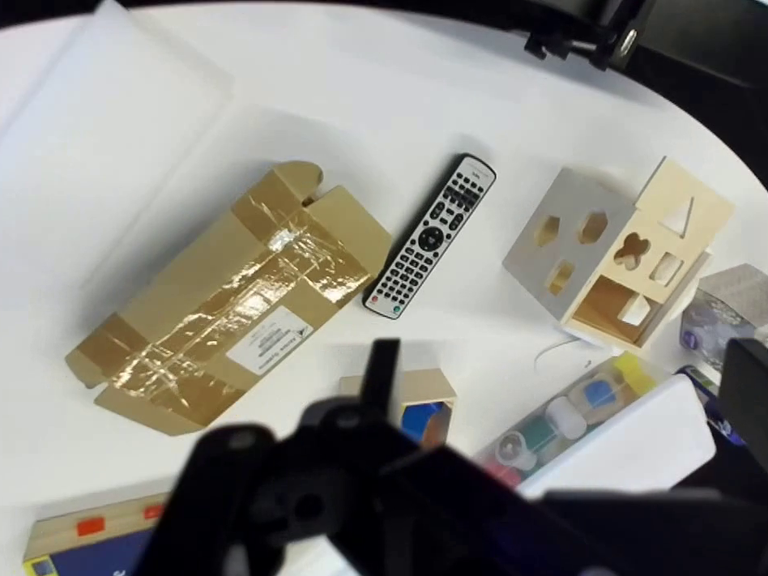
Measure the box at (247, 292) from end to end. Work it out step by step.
Actual span: about 30.7 cm
Opposite edges: (116, 412), (353, 197)
Apparent span = sqrt((353 - 116)^2 + (412 - 197)^2) = 320 px
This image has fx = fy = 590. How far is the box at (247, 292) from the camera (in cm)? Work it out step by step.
Depth = focal length * actual span / apparent span = 590 * 30.7 / 320 = 56.6 cm
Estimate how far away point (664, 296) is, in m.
0.679
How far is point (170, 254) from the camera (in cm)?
58.0
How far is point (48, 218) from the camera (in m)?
0.523
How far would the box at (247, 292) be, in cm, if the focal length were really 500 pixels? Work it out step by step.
Depth = focal length * actual span / apparent span = 500 * 30.7 / 320 = 48.0 cm
